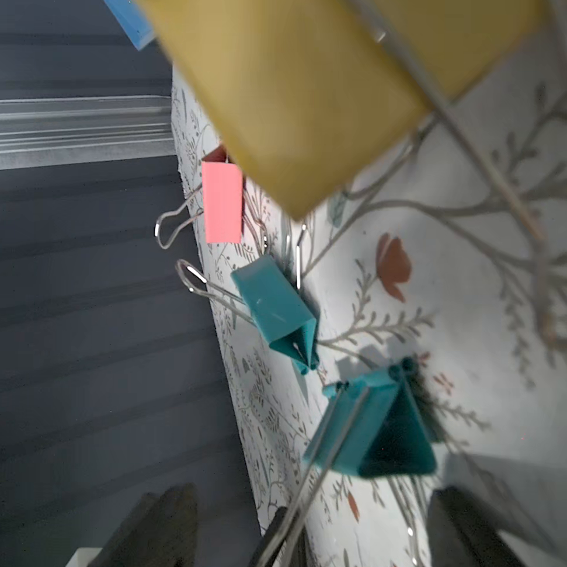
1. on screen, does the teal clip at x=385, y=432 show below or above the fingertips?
The teal clip at x=385, y=432 appears above the fingertips in the image.
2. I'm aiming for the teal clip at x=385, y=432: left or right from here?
Going by the photo, right.
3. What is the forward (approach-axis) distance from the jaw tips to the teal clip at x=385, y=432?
0.8 centimetres.
